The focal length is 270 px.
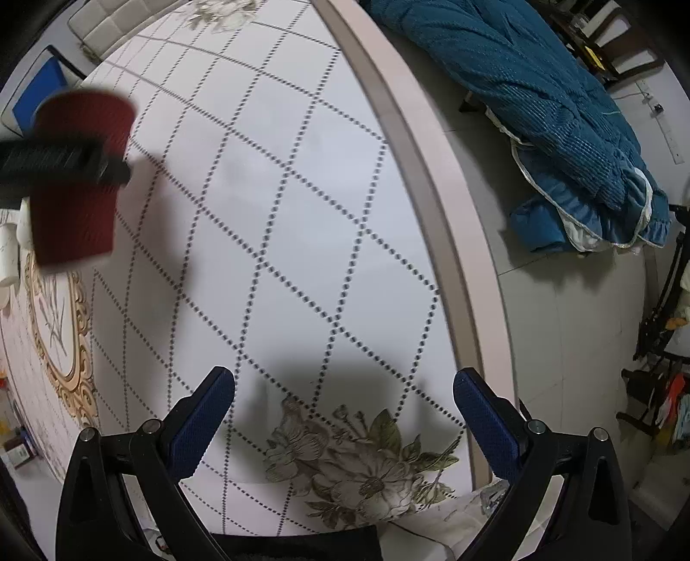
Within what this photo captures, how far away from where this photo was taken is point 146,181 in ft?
0.572

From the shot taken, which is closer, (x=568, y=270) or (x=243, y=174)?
(x=243, y=174)

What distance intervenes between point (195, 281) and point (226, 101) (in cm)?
15.9

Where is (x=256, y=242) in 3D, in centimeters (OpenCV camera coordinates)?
(-6.0, -3.6, 17.6)

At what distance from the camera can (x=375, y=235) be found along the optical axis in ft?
0.572

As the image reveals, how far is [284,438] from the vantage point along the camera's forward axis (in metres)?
0.184

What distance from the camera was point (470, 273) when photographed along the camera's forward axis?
0.569 ft

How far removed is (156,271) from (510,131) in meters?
0.959

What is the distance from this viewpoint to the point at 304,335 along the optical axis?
17.9 cm

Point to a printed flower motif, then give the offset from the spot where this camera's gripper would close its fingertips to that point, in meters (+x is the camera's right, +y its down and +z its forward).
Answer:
(358,471), offset (0.013, 0.112, 0.056)

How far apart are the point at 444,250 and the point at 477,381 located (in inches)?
4.12

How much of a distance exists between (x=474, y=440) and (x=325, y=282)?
7.20 inches

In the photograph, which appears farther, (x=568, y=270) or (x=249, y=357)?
(x=568, y=270)

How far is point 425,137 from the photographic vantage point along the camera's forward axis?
0.551 ft

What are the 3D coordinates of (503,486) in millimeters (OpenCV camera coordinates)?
(162, 194, 174)

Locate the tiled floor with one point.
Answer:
(574,345)

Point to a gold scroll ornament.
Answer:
(65,341)

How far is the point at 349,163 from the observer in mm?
171

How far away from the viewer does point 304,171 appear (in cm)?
17.3
